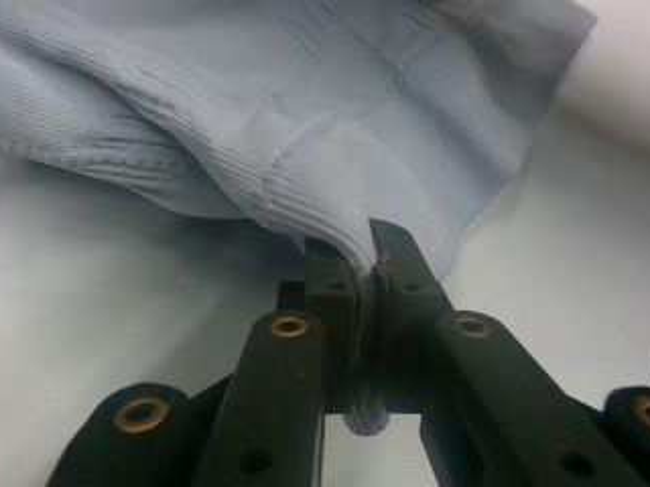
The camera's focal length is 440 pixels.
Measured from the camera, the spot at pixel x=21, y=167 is 6 inches away.
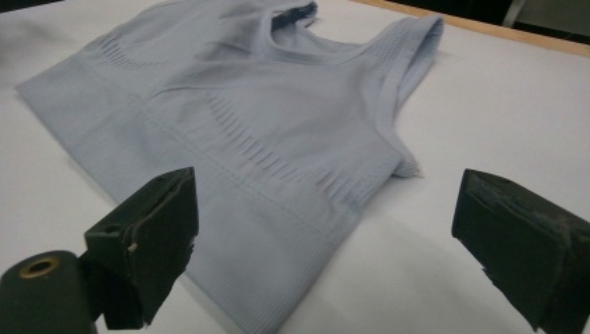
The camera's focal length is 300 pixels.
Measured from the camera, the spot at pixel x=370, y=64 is 11 inches away.
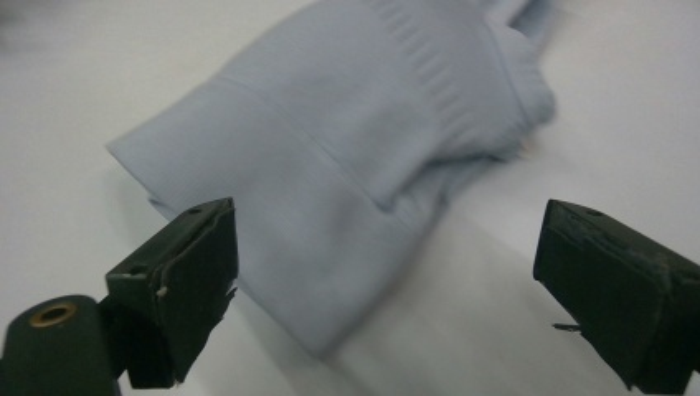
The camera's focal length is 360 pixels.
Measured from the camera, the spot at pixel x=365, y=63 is 7 inches away.
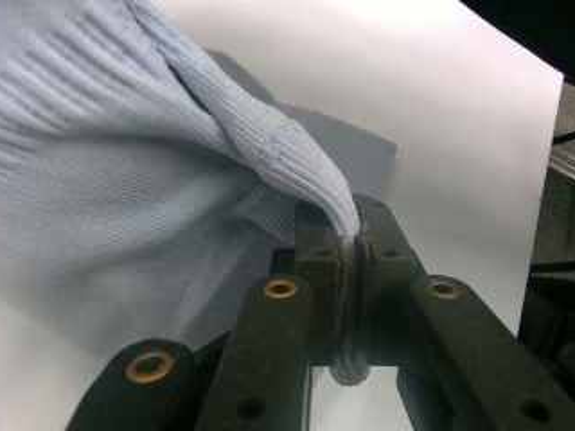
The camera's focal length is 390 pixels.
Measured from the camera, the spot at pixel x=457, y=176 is 10 inches away.
